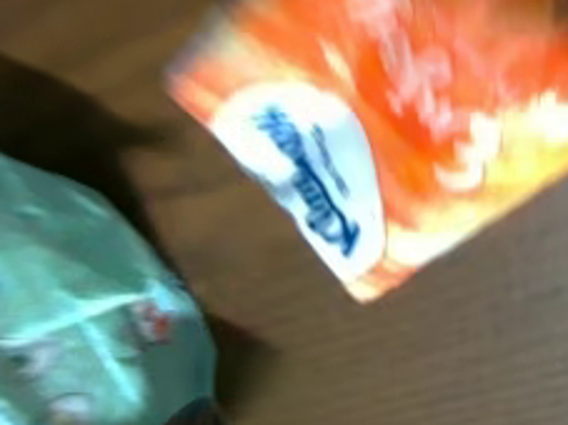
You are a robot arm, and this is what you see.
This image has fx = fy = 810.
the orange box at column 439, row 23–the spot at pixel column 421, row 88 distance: 10 mm.
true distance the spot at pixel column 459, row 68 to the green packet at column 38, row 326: 103 mm.
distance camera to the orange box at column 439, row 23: 105 mm.
